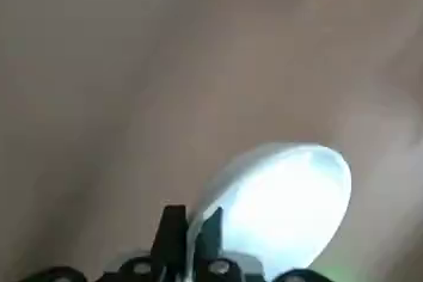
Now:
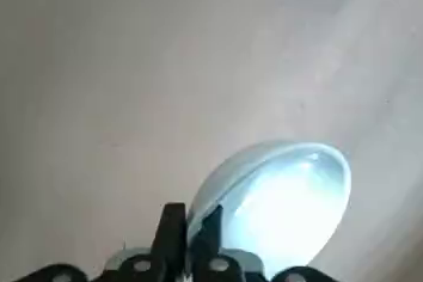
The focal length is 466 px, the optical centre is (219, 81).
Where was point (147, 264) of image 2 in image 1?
on the gripper
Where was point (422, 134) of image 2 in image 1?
out of view
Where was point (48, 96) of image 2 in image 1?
[242, 73]
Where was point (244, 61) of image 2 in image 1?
[373, 38]
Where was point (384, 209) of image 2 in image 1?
out of view
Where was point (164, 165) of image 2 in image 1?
[309, 117]
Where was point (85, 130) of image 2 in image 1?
[261, 96]
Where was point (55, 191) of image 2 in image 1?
[236, 140]
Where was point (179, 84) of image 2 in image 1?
[328, 58]
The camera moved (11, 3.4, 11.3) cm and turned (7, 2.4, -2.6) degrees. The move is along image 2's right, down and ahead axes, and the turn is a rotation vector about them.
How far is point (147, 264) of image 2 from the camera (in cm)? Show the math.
In image 1: it moves with the camera, so can't triangulate
Estimated depth ≈ 11.1 cm
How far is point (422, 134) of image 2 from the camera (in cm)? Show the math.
In image 1: out of view, so can't triangulate
Estimated depth ≈ 44.6 cm
